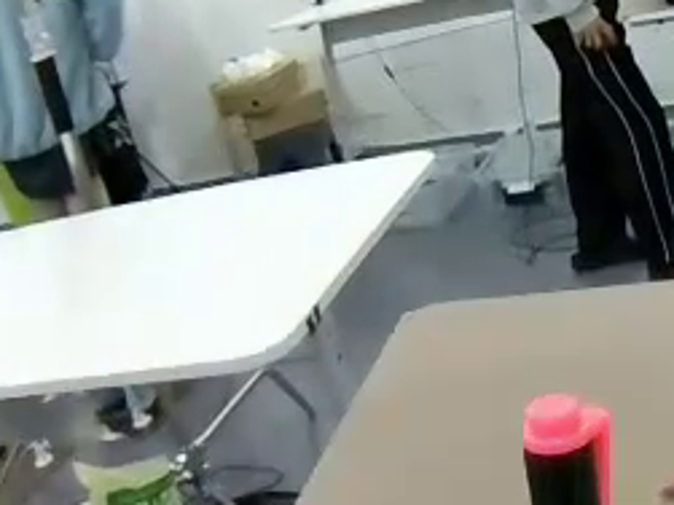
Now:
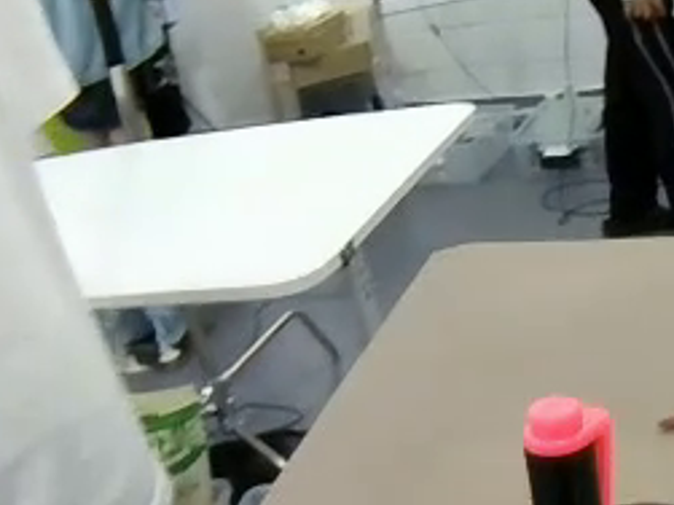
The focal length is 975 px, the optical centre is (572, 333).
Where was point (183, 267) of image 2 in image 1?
[143, 344]
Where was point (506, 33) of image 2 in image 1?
[461, 71]
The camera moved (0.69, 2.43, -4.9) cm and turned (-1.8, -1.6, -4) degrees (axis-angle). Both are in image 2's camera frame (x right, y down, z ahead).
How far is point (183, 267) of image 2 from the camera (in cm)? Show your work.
Same point in image 1: (143, 344)
Lens distortion: too large to triangulate
Estimated depth ≈ 100.6 cm
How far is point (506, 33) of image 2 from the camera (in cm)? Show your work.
Same point in image 1: (461, 71)
Lens distortion: too large to triangulate
Estimated depth ≈ 405.5 cm
